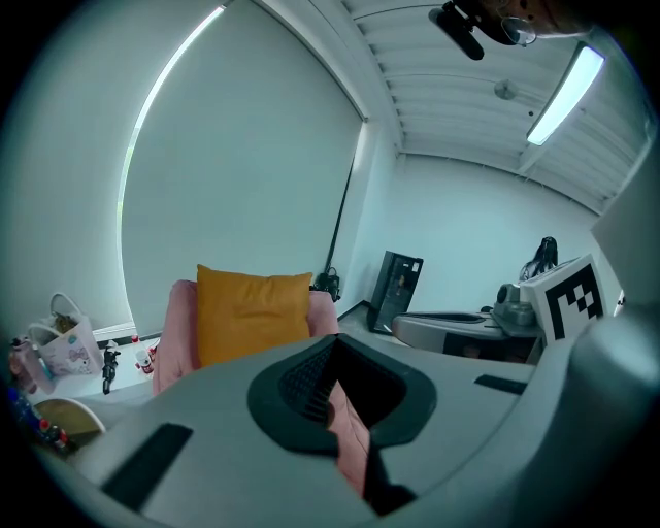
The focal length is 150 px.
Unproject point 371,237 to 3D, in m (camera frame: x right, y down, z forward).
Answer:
(0.547, -0.310, 2.108)

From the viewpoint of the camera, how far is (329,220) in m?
1.610

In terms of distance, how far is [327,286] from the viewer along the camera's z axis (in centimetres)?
168.8

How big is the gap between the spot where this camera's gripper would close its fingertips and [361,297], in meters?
2.559

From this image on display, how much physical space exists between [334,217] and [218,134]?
1292 millimetres

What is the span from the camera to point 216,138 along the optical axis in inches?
21.11

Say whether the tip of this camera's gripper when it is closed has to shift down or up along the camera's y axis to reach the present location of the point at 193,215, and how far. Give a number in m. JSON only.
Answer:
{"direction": "up", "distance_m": 0.271}

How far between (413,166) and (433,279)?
183.1 centimetres

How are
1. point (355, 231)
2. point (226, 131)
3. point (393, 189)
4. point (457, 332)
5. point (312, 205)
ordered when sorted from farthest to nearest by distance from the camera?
point (393, 189) > point (355, 231) > point (312, 205) > point (226, 131) > point (457, 332)

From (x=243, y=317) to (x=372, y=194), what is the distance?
1801 mm

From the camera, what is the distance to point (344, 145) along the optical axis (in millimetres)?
1405

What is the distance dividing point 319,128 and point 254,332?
1.457 m

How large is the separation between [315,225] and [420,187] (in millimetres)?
1854

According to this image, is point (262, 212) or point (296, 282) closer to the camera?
point (296, 282)

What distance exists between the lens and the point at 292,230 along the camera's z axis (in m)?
1.212

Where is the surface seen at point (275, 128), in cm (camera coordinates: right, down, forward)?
(-35.6, -83.0, 77.2)

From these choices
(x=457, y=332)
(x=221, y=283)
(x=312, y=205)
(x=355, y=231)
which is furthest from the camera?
(x=355, y=231)

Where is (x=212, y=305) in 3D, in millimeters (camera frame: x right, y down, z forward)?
(-340, 131, 369)

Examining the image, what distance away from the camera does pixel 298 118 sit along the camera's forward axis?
864 millimetres

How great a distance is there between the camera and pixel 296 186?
1.094m

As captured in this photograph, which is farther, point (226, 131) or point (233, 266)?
point (233, 266)

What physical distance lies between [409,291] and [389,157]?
1.868 meters

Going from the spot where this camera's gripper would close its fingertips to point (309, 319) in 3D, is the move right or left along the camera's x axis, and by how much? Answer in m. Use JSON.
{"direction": "left", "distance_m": 0.100}

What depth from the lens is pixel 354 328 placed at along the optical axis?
6.313 ft

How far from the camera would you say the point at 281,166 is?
0.923m

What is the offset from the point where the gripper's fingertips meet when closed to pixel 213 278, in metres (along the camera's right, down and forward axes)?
(-0.374, 0.006, 0.300)

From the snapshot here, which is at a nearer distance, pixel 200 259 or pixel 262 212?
pixel 200 259
